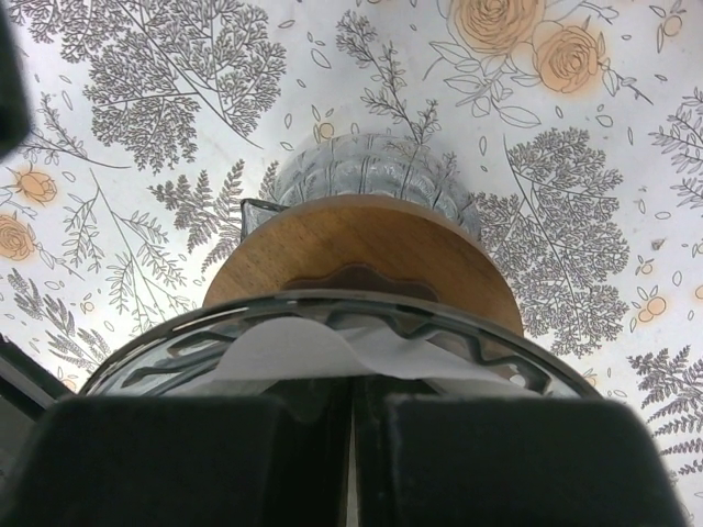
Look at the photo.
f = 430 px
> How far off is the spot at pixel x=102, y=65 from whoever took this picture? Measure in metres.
approx. 0.205m
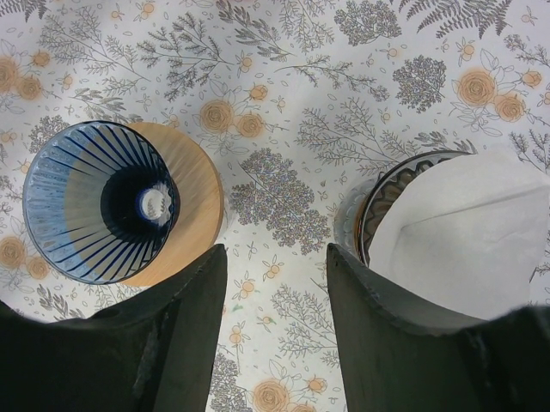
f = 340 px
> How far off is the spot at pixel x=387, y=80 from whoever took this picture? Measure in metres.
approx. 0.372m
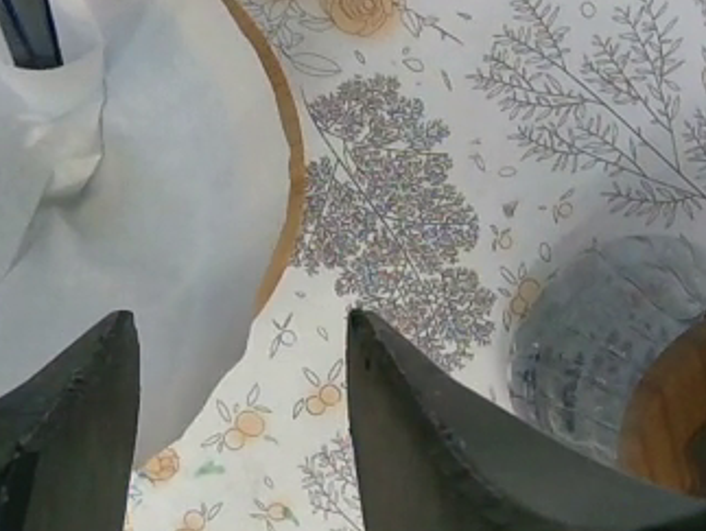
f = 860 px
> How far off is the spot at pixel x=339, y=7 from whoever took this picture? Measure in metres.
approx. 0.342m
